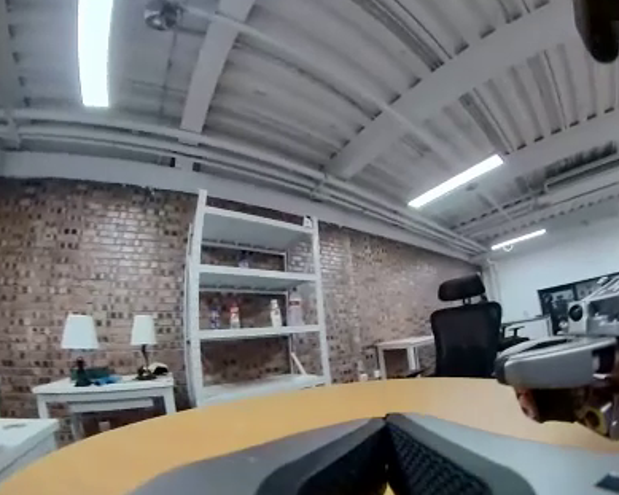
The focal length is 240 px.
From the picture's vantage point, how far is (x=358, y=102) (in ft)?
6.970

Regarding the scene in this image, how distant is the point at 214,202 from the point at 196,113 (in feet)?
2.996

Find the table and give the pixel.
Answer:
[172, 440]

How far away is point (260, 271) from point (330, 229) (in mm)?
1478

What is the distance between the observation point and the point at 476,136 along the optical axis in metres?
2.224

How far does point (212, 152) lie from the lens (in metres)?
2.258

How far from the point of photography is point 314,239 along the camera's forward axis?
2.117 metres

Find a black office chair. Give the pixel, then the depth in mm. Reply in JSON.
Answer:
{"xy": [471, 328], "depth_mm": 1187}

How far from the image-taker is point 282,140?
102.15 inches

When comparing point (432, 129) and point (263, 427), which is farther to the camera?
point (432, 129)

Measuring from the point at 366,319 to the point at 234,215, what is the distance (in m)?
2.028

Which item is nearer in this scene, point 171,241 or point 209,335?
point 209,335

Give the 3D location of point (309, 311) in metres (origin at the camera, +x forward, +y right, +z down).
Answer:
(2.563, -0.015, 0.680)

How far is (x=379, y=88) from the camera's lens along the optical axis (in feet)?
6.407

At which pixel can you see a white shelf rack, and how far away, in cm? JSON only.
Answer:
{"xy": [258, 303], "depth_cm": 231.5}

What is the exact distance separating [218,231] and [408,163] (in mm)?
2261

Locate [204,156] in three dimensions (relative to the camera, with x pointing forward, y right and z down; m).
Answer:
(2.263, -0.985, -0.844)

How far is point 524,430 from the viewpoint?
0.174 meters

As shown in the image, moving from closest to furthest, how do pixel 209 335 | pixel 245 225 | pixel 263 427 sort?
pixel 263 427 → pixel 209 335 → pixel 245 225

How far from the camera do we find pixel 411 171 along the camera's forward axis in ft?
9.668
